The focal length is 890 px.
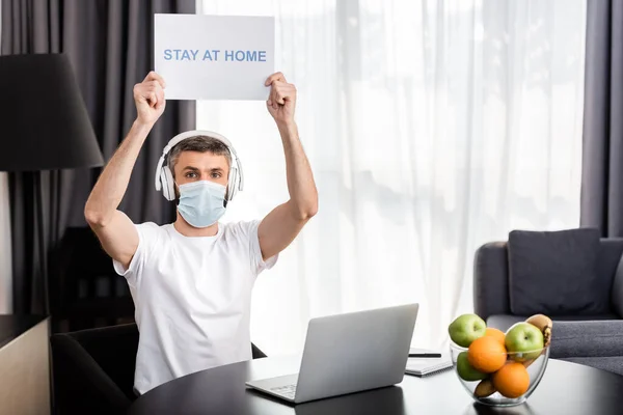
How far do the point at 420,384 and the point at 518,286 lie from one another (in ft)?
7.34

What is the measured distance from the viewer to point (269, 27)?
83.7 inches

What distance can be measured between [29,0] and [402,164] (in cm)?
195

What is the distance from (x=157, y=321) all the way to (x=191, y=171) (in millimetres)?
418

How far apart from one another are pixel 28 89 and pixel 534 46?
252cm

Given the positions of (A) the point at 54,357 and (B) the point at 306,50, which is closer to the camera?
(A) the point at 54,357

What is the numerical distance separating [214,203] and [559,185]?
2635 mm

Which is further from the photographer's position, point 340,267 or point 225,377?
point 340,267

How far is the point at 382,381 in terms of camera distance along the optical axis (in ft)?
6.07

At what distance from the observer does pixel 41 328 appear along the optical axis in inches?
129

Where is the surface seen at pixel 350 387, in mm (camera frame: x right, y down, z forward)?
(79, 365, 1804)

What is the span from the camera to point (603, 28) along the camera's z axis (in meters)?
4.36

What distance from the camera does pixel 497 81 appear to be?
4.48 m

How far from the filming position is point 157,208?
4.25 meters

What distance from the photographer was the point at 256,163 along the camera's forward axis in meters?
4.45

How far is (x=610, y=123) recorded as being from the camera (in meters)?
4.40

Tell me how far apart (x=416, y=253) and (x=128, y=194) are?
1471 millimetres

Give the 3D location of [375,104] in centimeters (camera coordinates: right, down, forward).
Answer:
(32, -52, 448)

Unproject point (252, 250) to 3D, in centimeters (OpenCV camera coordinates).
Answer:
(-16, 12, 242)

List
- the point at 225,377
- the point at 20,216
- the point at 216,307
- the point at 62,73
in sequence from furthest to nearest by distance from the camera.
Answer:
the point at 20,216
the point at 62,73
the point at 216,307
the point at 225,377

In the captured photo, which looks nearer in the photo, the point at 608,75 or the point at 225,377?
the point at 225,377

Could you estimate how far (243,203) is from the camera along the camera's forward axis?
4.45 metres

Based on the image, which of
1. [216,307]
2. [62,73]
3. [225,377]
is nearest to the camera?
[225,377]
